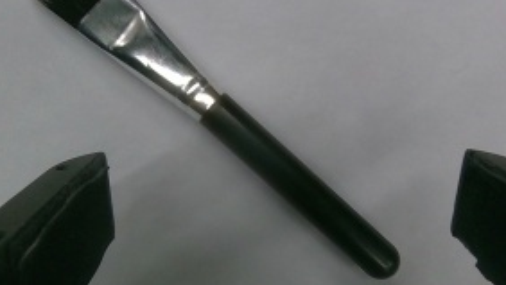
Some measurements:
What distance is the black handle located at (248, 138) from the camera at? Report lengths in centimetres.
11 centimetres
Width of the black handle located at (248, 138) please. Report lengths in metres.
0.01 metres
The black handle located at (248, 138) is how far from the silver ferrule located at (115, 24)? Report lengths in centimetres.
5 centimetres
